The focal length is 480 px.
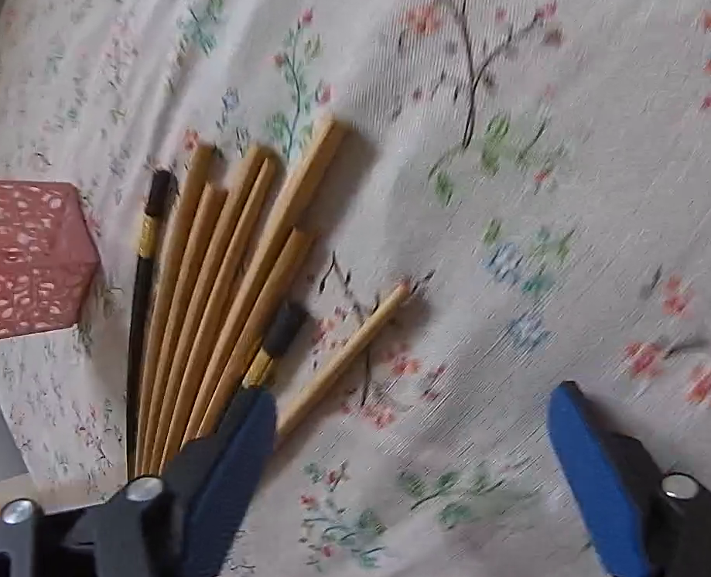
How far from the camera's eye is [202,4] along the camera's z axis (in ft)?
0.60

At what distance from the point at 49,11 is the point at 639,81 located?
45.5 centimetres

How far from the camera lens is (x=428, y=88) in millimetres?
127

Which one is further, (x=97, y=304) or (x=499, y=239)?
(x=97, y=304)

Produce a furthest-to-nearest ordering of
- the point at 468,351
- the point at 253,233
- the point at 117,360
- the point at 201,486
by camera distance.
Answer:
the point at 117,360 > the point at 253,233 > the point at 468,351 > the point at 201,486

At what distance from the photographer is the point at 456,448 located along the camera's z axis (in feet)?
0.44

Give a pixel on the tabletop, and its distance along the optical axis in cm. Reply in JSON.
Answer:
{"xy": [654, 134], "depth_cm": 9.4}

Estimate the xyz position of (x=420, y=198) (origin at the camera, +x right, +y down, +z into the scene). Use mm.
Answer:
(18, -26, 133)

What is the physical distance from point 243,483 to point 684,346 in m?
0.11

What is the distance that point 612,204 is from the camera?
10.3 centimetres

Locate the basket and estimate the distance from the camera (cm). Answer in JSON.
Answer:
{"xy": [8, 261], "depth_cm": 20.3}

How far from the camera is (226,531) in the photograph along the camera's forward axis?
8.6 cm

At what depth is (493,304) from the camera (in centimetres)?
12.4

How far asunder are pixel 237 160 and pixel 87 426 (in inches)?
9.30

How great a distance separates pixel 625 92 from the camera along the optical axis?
96 mm

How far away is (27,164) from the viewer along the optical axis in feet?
1.08

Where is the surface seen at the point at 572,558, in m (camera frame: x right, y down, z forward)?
(0.062, 0.082, 0.115)

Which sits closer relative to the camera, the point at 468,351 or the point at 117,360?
the point at 468,351

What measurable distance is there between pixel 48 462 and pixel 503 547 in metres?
0.43
